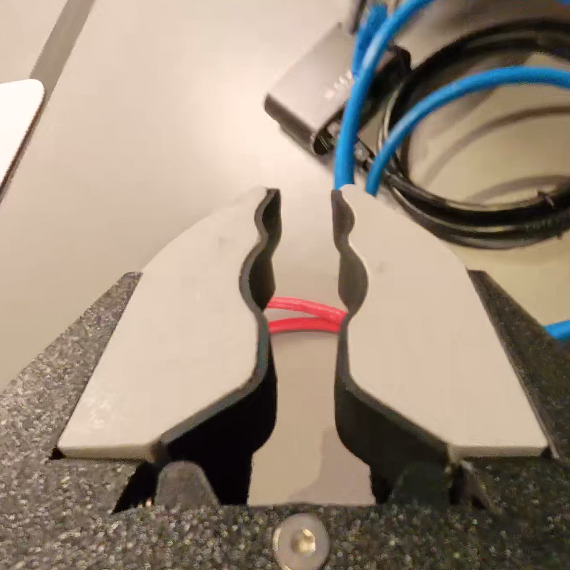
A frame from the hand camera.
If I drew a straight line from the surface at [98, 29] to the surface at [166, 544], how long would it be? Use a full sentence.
Taking depth into account, the surface at [98, 29] and the surface at [166, 544] are 473 mm apart.
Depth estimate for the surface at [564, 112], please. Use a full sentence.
In camera coordinates, the surface at [564, 112] has a depth of 209 mm.
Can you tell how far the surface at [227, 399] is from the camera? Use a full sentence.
The range from the camera to the surface at [227, 399] is 72 mm.
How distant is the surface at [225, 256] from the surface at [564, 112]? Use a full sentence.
The estimated distance from the surface at [225, 256] to the surface at [564, 112] is 202 mm.
